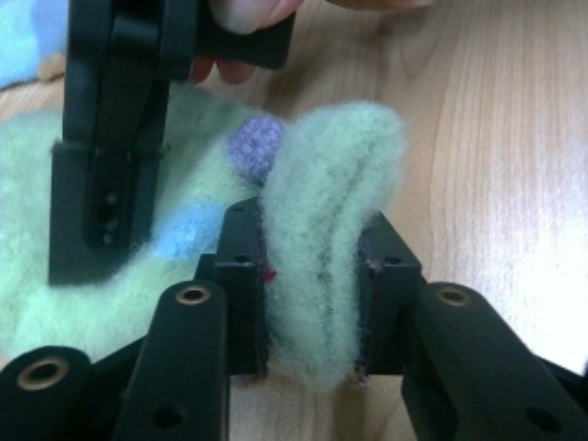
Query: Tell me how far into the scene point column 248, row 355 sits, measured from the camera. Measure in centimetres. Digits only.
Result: 8
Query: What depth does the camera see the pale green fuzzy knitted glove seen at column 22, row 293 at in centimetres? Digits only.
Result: 9
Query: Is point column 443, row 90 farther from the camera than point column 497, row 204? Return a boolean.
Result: True
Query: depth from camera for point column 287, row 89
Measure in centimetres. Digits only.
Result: 16
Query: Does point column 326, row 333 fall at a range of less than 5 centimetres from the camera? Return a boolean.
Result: False
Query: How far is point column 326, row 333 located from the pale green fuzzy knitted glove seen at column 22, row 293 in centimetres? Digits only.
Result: 7
